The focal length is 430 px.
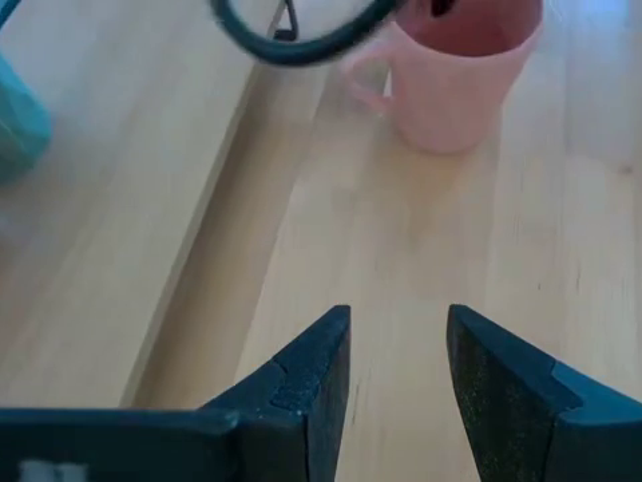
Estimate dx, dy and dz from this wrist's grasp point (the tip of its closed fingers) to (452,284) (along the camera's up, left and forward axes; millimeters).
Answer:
(-8, -65, 161)

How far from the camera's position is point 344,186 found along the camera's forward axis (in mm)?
306

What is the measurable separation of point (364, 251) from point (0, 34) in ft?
1.00

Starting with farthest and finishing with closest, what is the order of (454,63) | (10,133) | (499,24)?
(499,24) → (10,133) → (454,63)

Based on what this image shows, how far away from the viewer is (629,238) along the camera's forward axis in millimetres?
269

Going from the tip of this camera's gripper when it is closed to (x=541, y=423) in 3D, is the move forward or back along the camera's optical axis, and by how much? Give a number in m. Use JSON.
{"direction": "back", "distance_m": 0.049}

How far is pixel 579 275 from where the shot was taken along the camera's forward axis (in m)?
0.26

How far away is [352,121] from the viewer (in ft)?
1.08

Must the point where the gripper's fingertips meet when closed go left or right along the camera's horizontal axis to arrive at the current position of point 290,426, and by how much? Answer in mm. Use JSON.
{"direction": "left", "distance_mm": 23}

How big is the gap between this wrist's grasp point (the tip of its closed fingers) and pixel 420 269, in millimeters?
174

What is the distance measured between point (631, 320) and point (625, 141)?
136mm

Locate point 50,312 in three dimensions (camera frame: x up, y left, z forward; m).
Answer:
(-0.038, 0.145, 0.243)

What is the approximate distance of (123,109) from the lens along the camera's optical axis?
295 millimetres

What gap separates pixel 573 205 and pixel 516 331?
10.0 cm

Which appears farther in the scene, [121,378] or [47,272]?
[47,272]

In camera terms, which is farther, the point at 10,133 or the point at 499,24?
the point at 499,24

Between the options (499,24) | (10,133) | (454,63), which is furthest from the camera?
(499,24)

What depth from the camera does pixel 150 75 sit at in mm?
305

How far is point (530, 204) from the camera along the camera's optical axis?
0.29 meters

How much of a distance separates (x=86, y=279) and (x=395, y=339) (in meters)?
0.18

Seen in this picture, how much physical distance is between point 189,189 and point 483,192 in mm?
194

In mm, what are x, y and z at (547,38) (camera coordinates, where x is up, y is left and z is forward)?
(169, -189, 345)

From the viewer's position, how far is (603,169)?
0.29 meters

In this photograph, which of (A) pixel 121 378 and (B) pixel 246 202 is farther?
(B) pixel 246 202

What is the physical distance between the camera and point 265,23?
318mm

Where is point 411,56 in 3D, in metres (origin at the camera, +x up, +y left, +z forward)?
(0.102, -0.050, 0.238)

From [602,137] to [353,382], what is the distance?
25.1 cm
